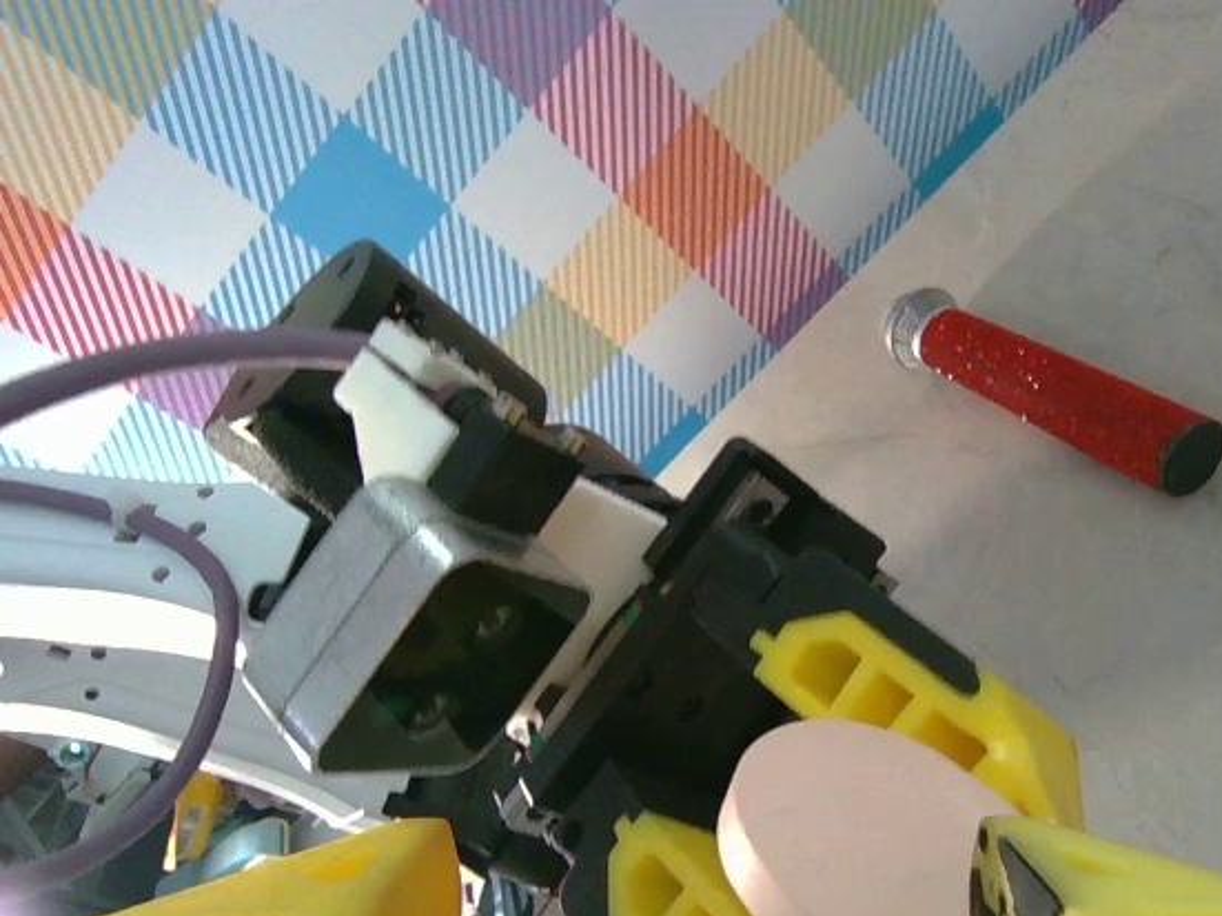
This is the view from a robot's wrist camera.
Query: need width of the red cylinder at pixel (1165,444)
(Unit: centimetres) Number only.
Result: 3.7
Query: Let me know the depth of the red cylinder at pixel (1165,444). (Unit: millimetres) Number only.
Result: 381
